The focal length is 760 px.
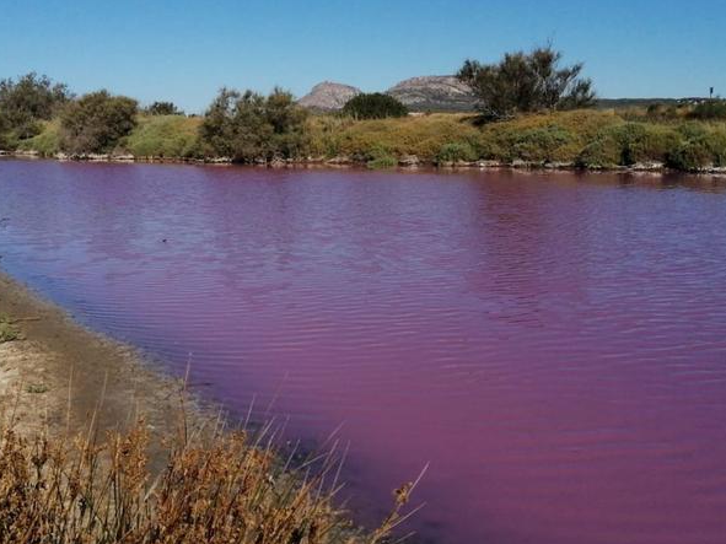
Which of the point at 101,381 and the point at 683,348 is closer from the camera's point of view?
the point at 101,381

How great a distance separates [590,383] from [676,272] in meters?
6.56

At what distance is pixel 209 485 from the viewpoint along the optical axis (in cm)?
266

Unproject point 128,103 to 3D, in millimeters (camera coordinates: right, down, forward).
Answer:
(-20039, -14369, 64827)

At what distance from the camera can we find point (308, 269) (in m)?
13.1

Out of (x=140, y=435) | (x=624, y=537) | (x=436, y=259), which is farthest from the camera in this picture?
(x=436, y=259)

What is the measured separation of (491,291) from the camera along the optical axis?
1122cm

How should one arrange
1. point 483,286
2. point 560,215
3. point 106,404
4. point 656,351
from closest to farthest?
1. point 106,404
2. point 656,351
3. point 483,286
4. point 560,215

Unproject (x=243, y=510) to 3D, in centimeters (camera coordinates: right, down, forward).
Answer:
(-41, 81, 258)

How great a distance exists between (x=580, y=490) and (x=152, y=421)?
123 inches

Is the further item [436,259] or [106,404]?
[436,259]

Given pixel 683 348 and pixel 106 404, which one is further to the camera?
pixel 683 348

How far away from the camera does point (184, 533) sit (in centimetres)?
244

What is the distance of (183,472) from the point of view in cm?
266

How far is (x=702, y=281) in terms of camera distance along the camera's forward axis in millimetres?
11847

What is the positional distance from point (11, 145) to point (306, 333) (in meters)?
70.7

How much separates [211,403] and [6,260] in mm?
9522

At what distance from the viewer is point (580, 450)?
560 cm

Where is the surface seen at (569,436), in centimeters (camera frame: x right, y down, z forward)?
(158, 126, 585)

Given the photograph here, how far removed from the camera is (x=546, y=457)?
547 centimetres

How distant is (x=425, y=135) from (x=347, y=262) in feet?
132

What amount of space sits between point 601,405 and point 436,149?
44.9 m

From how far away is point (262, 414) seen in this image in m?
6.17
